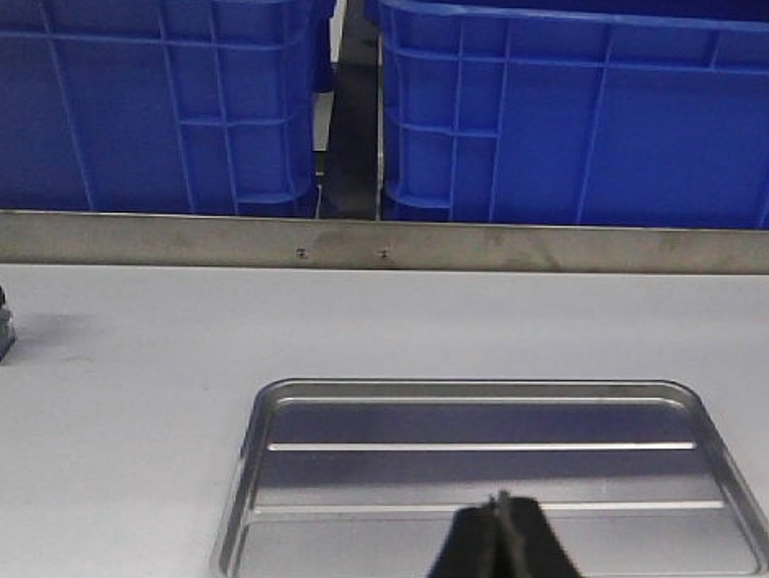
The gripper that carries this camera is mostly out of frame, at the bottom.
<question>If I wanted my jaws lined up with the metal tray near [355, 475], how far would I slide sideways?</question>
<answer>0.066 m to the left.</answer>
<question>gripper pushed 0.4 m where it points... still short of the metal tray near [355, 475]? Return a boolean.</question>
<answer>False</answer>
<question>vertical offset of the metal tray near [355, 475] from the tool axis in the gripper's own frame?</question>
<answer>0.123 m down.</answer>
